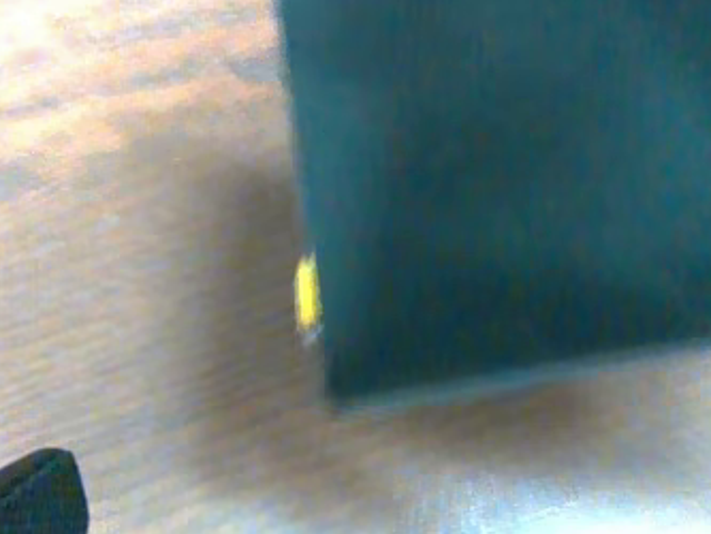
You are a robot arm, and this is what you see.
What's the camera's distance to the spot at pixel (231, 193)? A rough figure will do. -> 0.19 metres
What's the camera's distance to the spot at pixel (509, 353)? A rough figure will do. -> 0.09 metres
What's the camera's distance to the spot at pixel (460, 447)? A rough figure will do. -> 0.17 metres
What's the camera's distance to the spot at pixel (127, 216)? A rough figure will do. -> 0.19 metres
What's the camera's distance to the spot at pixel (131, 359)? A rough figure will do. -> 0.18 metres
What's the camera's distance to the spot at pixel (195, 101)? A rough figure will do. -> 0.19 metres
